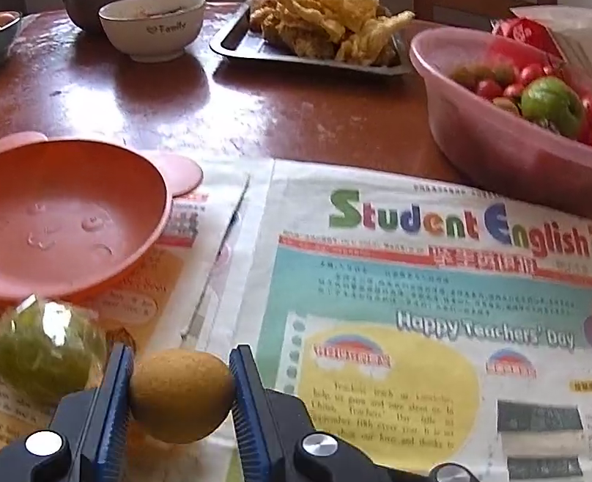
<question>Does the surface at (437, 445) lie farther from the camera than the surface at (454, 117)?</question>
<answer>No</answer>
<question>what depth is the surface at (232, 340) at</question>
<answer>Approx. 19.9 cm</answer>
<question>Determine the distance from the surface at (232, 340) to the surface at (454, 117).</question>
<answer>Approx. 21.2 cm</answer>
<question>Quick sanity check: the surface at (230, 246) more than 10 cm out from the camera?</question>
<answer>Yes</answer>
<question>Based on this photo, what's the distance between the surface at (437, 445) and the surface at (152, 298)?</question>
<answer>Approx. 15.1 cm</answer>
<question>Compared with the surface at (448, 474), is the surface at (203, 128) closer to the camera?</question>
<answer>No</answer>
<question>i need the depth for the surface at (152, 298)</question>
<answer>Approx. 21.1 cm</answer>
